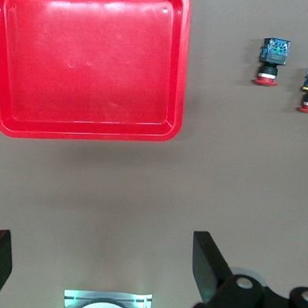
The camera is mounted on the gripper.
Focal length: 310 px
Aligning the claw with the empty red tray @ (87, 58) in the gripper frame takes 5 centimetres left and 14 centimetres up.
Looking down the gripper's axis, the fingertips are behind the empty red tray @ (87, 58) by 39 centimetres.
